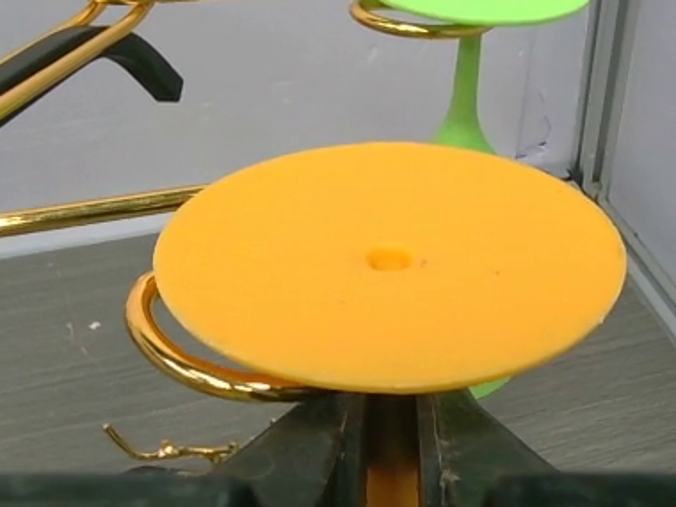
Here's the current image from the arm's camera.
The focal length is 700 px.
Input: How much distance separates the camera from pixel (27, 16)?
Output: 0.525 meters
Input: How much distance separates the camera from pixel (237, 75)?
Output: 0.571 meters
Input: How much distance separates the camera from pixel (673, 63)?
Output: 0.510 meters
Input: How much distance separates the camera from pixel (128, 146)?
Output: 0.594 meters
